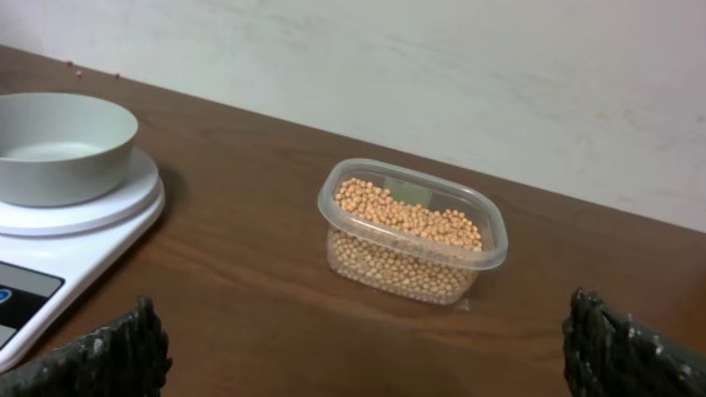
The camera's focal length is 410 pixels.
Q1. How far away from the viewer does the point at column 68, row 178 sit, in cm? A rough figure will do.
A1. 28

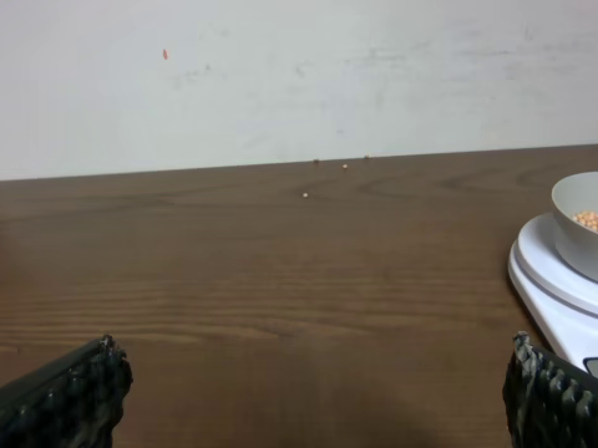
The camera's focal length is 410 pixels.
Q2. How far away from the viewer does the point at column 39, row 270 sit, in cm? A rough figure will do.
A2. 42

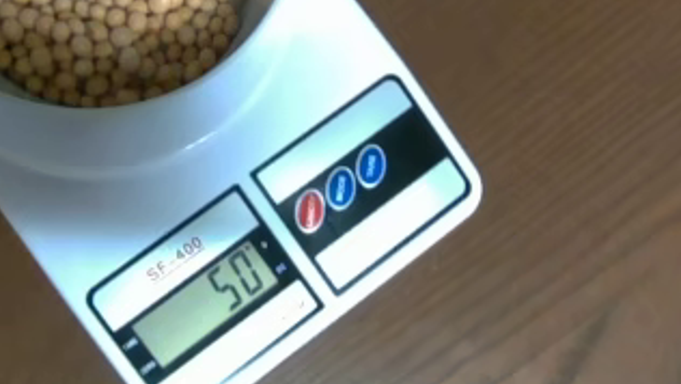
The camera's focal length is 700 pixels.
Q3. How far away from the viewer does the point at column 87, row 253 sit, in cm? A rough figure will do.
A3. 23

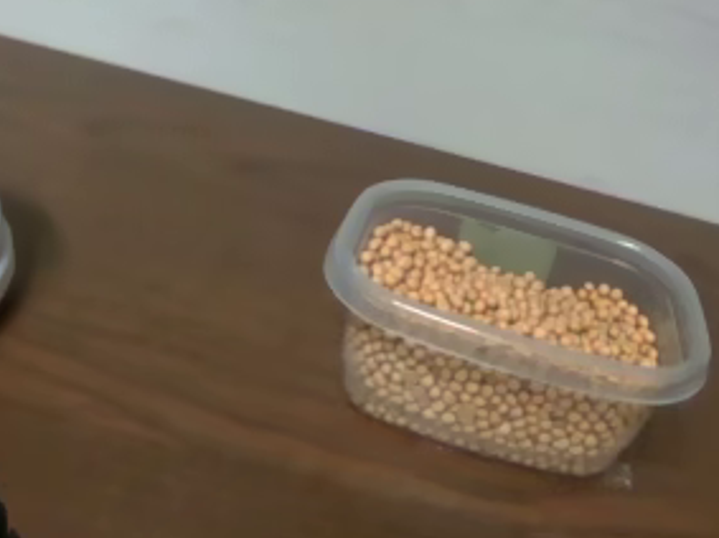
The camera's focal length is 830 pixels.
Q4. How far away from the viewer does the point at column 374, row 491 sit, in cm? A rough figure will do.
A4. 32

